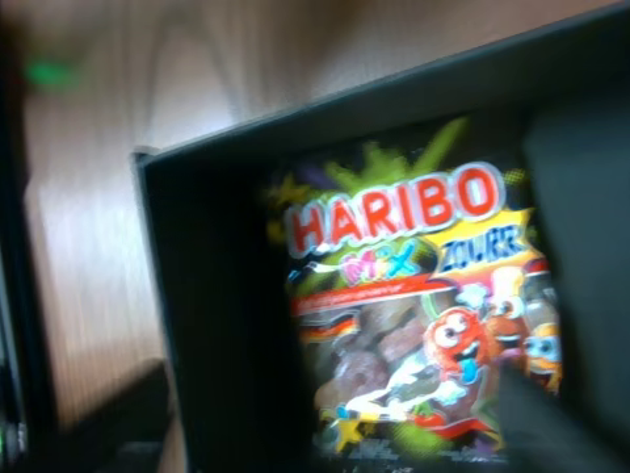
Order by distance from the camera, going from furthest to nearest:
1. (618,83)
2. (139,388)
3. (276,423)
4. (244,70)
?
(244,70) > (276,423) > (618,83) > (139,388)

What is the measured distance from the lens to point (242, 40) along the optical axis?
22.8 cm

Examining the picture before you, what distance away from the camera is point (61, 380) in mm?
310

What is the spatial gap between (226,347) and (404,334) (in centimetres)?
7.7

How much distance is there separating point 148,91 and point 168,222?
13.4 cm

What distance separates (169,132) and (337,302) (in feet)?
0.474

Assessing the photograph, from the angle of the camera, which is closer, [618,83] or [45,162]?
[618,83]

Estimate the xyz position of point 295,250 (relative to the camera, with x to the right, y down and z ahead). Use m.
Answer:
(-0.009, 0.007, 0.207)

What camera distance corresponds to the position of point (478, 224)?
173 mm

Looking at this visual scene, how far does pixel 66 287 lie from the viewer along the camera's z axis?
11.89 inches

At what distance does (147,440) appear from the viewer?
0.271 ft

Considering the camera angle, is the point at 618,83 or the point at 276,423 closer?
the point at 618,83

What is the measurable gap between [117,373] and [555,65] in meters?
0.294

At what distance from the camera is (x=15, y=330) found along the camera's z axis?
305 millimetres

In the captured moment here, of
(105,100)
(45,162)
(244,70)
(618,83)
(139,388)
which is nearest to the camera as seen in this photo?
(139,388)

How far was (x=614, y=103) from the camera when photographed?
155mm

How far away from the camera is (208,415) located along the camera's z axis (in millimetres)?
165

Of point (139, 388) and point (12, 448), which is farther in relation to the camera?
point (12, 448)

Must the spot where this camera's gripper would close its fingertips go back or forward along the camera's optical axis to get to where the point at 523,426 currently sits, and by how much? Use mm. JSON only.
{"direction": "back", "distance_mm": 29}

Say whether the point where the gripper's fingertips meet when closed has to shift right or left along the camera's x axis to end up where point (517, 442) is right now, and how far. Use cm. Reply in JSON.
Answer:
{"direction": "right", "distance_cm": 3.0}

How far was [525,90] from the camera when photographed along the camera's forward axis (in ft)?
0.476

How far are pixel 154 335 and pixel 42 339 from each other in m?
0.113

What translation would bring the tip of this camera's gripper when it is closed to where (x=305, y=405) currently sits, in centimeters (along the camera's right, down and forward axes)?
(-0.7, 4.9, 11.5)

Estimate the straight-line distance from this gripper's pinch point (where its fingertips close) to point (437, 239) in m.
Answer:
0.104

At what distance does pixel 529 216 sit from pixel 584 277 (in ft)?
0.105

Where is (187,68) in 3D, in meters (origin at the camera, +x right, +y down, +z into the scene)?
(-0.073, -0.096, 0.246)

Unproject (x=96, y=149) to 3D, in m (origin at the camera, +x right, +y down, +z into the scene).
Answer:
(-0.143, -0.057, 0.282)
